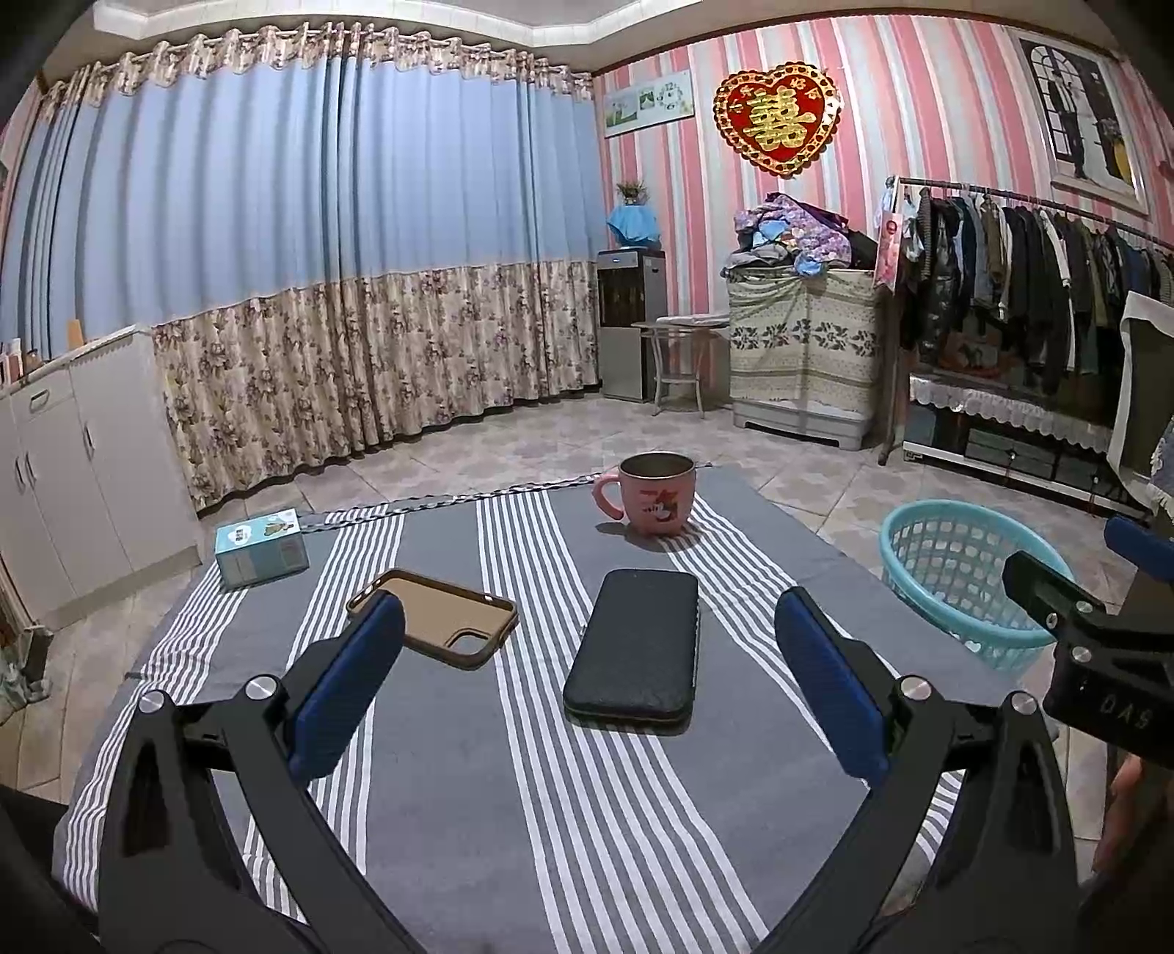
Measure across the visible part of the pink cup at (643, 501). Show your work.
Real span ≈ 9.2 cm
Edges: (641, 535), (646, 452)
Apparent span = √((646 − 641)² + (535 − 452)²) = 83 px
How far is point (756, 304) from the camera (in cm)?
207.5
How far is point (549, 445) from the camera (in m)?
2.29
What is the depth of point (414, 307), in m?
2.33
